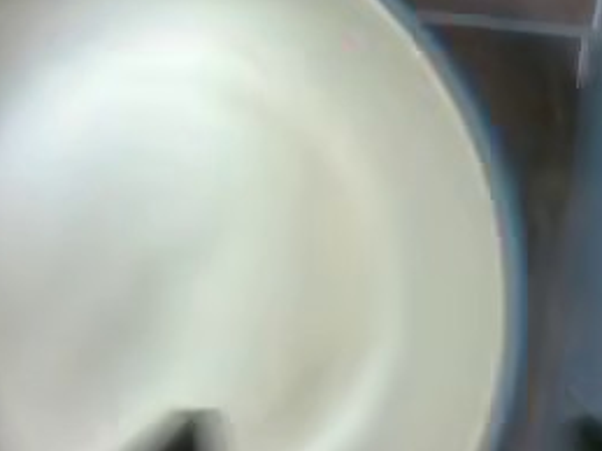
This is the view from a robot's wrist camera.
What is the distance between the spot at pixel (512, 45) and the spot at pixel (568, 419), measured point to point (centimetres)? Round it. 12
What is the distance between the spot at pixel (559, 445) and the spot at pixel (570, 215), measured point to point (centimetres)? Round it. 8
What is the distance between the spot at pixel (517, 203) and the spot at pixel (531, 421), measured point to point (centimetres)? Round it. 7
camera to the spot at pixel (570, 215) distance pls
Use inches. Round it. 9
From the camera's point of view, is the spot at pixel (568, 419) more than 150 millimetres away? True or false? True.
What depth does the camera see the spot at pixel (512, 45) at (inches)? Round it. 9
